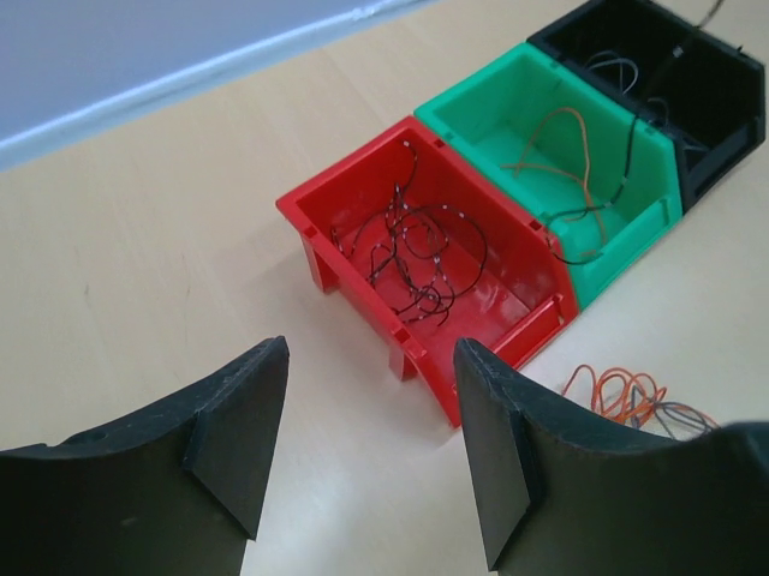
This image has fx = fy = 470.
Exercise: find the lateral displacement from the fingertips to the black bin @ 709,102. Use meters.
Right 0.280m
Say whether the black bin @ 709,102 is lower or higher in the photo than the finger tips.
Higher
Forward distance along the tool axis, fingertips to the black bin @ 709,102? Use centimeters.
29.3cm
